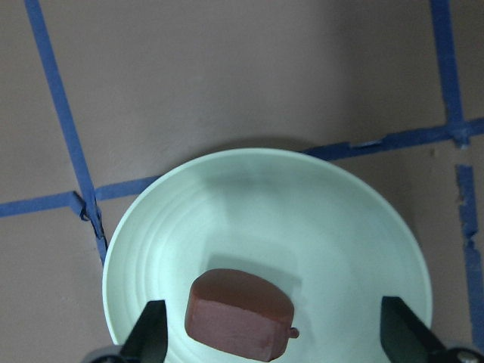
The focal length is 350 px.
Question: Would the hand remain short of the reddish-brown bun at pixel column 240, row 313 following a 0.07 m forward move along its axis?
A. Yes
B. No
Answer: B. No

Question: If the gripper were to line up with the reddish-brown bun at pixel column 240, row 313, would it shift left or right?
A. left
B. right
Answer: A. left

